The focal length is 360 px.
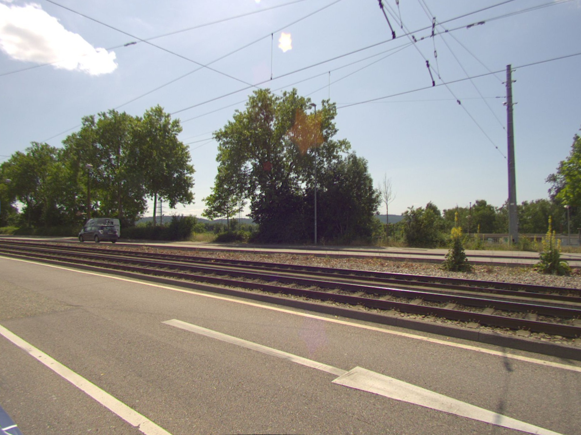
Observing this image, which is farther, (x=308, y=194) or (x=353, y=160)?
(x=308, y=194)

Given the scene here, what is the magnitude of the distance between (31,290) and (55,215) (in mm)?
67575

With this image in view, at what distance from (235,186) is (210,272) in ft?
72.5

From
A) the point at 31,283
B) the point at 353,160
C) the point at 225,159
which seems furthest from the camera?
the point at 225,159

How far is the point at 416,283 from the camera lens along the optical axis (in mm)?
10910

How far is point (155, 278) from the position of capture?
1135cm

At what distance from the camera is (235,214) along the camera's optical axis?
3906cm

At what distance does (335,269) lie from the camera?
13.9 metres

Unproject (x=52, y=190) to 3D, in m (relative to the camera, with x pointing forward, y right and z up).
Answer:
(57.25, -39.22, 4.28)

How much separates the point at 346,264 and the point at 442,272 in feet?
11.7

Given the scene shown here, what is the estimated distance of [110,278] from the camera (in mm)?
9909

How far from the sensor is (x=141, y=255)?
20115mm

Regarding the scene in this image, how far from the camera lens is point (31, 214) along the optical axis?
69672 millimetres

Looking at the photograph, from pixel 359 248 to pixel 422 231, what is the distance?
477 centimetres

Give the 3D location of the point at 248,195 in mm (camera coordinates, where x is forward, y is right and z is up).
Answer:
(34732, -4022, 2099)

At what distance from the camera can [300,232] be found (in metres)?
32.5

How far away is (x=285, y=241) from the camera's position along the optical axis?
3284cm

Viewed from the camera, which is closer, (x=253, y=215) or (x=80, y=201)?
(x=253, y=215)

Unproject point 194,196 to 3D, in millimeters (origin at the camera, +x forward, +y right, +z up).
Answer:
(47212, -12696, 2677)

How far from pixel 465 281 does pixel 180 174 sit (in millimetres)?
39947

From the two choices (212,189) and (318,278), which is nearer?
(318,278)

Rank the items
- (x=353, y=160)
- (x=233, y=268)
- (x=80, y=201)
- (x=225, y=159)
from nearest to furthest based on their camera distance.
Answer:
(x=233, y=268), (x=353, y=160), (x=225, y=159), (x=80, y=201)

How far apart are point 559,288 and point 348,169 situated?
20259 millimetres
